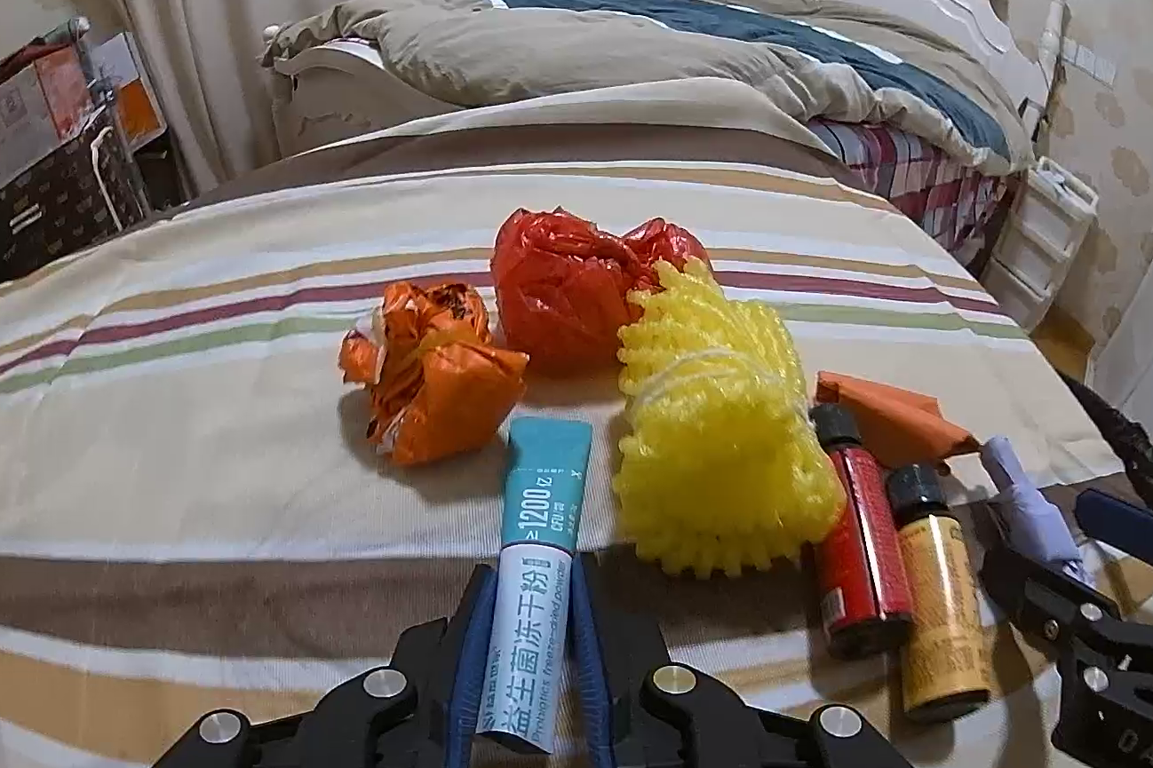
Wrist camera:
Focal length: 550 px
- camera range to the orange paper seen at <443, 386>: 0.133 m
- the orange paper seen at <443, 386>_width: 0.042 m
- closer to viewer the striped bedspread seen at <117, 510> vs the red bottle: the red bottle
